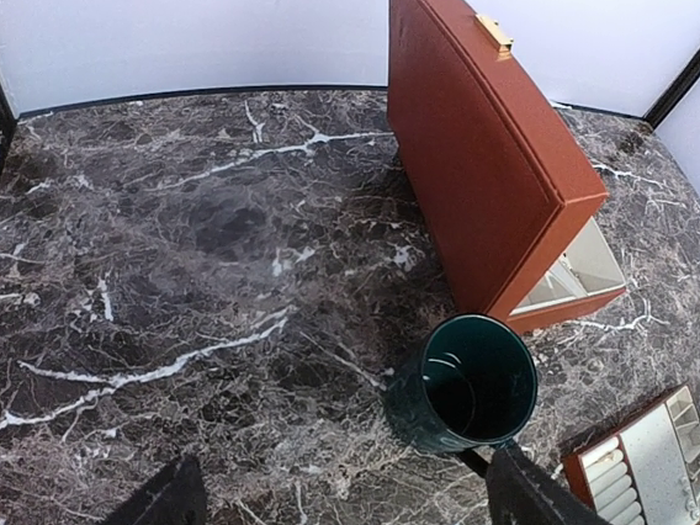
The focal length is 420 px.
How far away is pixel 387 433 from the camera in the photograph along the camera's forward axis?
30.8 cm

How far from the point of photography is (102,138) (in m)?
0.384

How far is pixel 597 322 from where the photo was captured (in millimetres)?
411

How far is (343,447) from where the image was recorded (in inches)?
11.59

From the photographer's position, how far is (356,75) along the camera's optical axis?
1.716 ft

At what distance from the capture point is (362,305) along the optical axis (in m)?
0.358

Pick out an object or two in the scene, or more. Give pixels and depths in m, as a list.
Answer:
- green cup [466,382]: 0.332 m
- open red-brown box [497,155]: 0.202 m
- slotted tray [643,467]: 0.308 m

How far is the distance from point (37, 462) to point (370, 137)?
1.484 ft

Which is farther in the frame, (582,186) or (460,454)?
(460,454)

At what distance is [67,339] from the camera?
0.921 feet

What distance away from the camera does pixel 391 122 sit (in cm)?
41.0

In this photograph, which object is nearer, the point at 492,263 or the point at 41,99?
the point at 492,263

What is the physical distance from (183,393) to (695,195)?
909 millimetres

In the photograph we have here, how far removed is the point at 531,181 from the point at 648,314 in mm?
405

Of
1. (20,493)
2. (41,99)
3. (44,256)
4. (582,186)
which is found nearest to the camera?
(582,186)

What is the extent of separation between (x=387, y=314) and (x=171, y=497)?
0.296 metres

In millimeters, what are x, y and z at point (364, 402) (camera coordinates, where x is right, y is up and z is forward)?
(11, -108, 316)

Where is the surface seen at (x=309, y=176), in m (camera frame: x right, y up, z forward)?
(-0.040, 0.086, 0.416)
